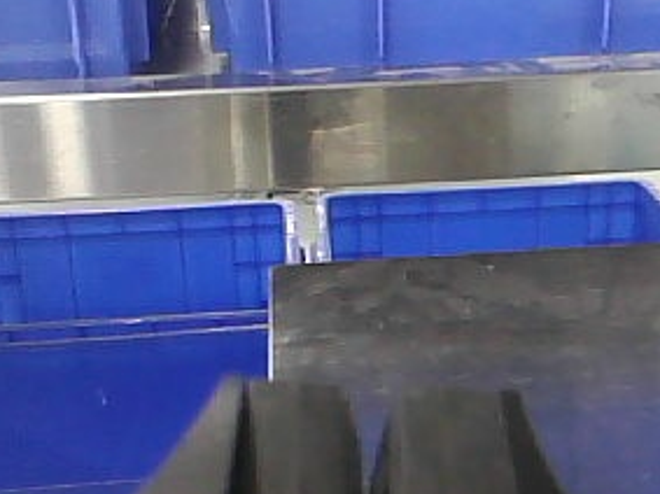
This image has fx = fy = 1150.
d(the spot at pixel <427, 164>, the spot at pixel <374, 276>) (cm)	6.8
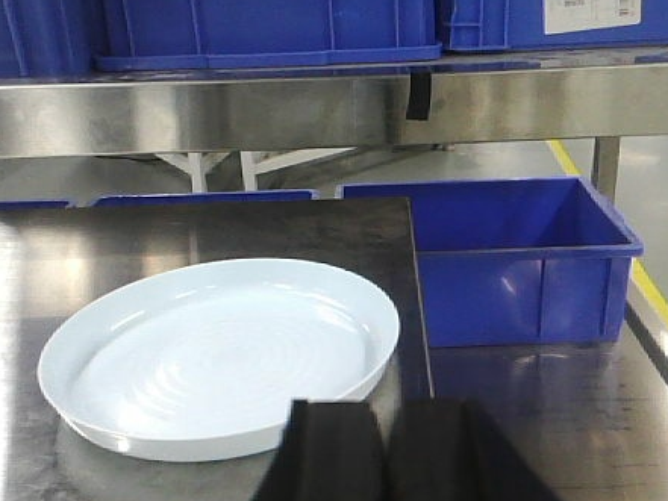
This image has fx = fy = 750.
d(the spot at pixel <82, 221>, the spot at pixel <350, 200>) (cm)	21.6
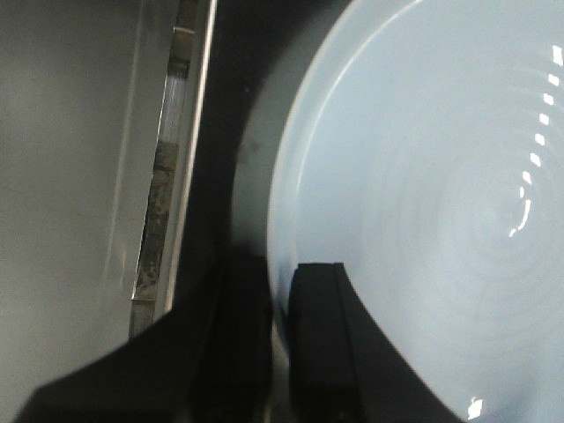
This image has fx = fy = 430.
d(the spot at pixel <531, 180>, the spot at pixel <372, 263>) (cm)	7.2
